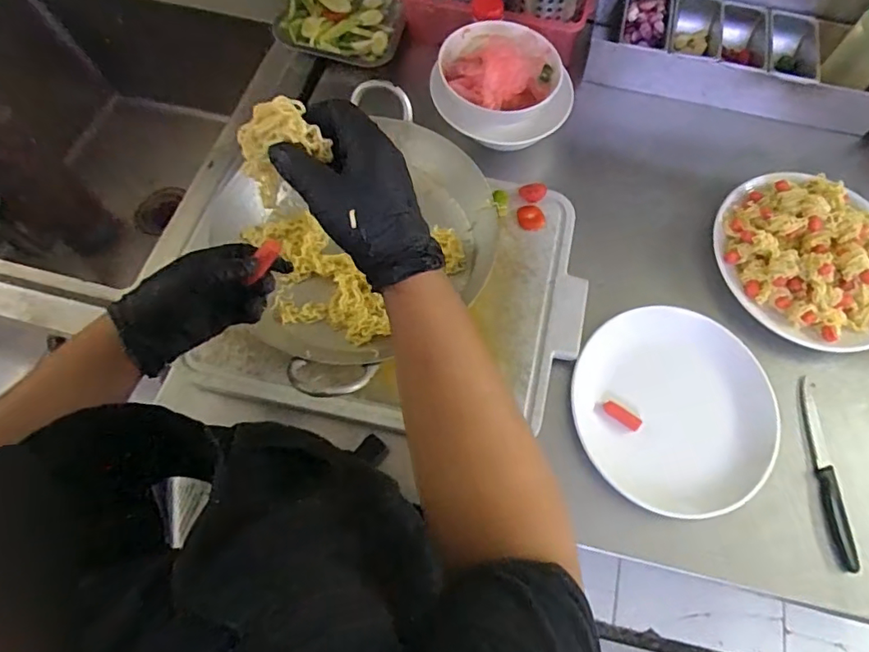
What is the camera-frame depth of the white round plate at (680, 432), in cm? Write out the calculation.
Edges: (674, 306), (674, 519)
Actual size parallel to the image plane ≈ 24.4 cm
Size in pixels = 519 - 306 = 213 px
Focal length ≈ 540 px
Depth = focal length · actual size / size in pixels = 540 · 24.4 / 213 = 61.9 cm
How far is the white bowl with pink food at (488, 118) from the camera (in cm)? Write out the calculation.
Edges: (429, 85), (572, 85)
Actual size parallel to the image plane ≈ 19.4 cm
Size in pixels = 572 - 429 = 143 px
Depth = focal length · actual size / size in pixels = 540 · 19.4 / 143 = 73.3 cm
